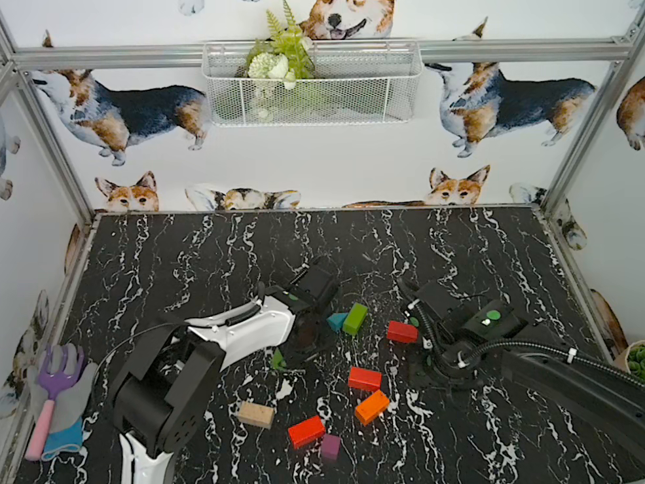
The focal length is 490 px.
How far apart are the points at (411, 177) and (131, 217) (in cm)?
71.5
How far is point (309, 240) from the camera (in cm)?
118.9
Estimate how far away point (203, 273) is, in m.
1.122
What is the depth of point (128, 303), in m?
1.073
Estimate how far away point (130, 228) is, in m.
1.214
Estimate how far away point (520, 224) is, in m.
1.217
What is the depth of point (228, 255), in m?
1.157
